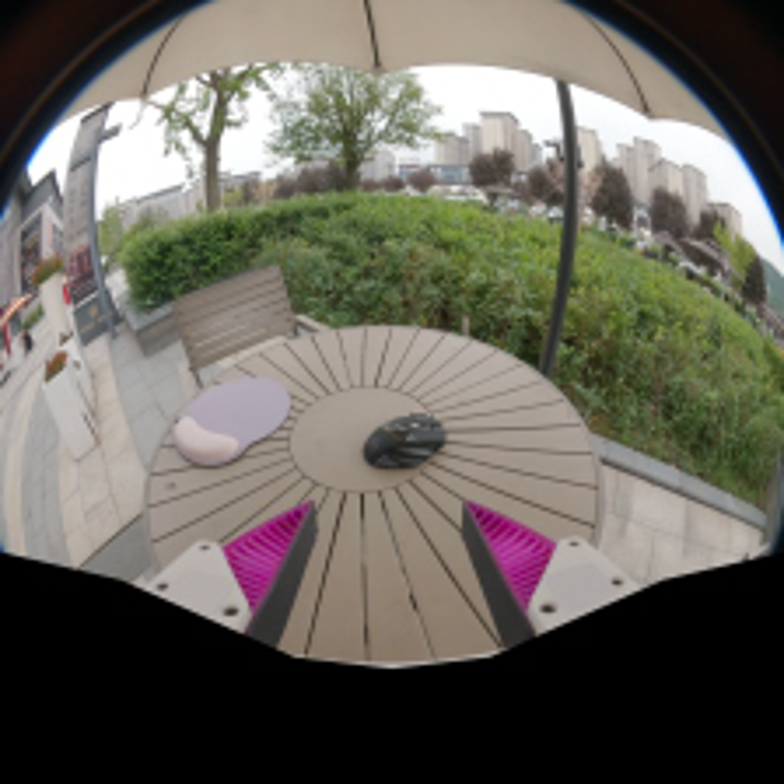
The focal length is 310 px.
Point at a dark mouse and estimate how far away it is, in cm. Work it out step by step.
Pixel: (407, 442)
Opposite edges: (365, 441), (442, 441)
Apparent size = 442 - 365 = 77 px
Actual size ≈ 11.6 cm
Depth = focal length × actual size / apparent size = 310 × 11.6 / 77 = 46.7 cm
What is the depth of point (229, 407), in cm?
54.7
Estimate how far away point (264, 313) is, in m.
1.15
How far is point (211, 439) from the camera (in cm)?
44.9
